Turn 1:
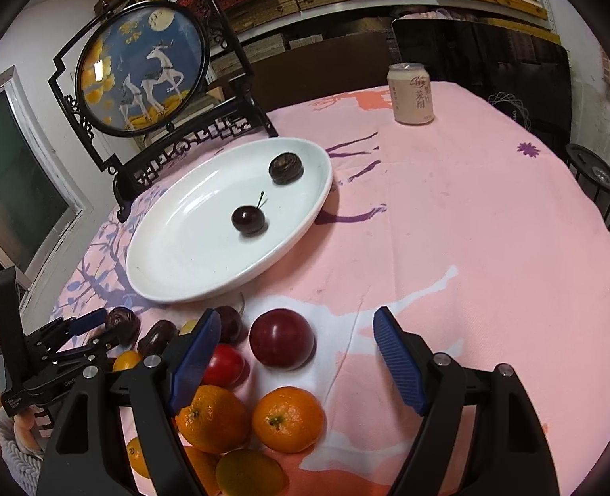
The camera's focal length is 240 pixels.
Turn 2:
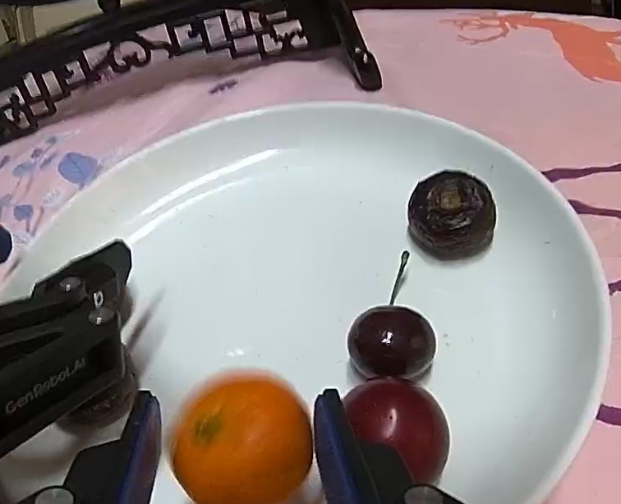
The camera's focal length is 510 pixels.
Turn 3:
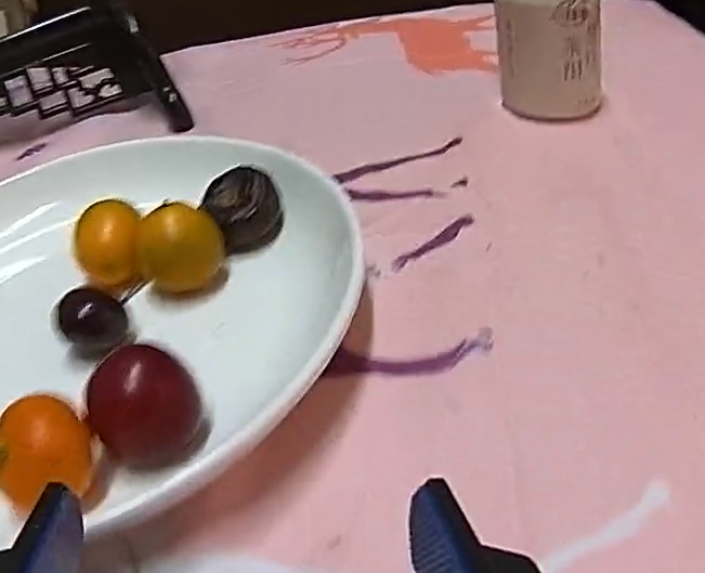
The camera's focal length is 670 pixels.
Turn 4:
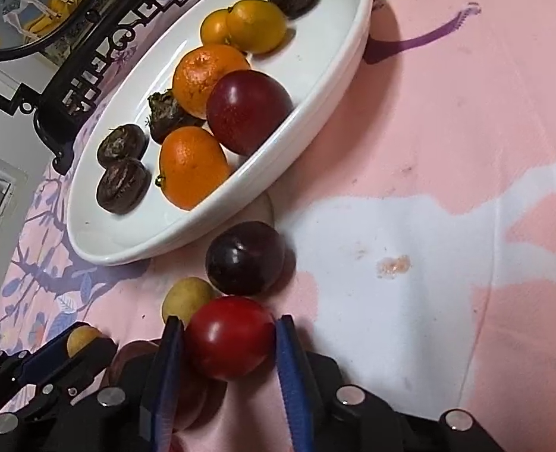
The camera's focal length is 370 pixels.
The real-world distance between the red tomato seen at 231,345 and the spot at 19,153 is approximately 144.9 cm.
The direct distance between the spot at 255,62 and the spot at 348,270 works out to 16.1 cm.
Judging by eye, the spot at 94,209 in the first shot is 97.6 cm from the camera.
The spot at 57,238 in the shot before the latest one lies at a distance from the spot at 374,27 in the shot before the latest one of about 36.0 cm.
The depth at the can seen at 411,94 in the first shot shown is 26.7 cm.
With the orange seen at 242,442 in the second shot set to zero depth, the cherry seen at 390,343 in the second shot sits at 5.6 cm.
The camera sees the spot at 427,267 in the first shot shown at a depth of 15.6 cm.
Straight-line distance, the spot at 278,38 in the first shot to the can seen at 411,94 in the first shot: 97.5 cm.
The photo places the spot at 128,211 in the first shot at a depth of 44.5 cm.
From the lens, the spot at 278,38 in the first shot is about 81.7 cm away.
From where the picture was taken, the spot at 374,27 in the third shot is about 56.6 cm away.
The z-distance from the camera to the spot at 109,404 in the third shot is 19.0 cm.
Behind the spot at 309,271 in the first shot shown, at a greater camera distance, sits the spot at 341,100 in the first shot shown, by 27.2 cm.
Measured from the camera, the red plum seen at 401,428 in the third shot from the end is 12.9 cm away.
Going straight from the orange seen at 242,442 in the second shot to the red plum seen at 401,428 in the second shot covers 4.6 cm.
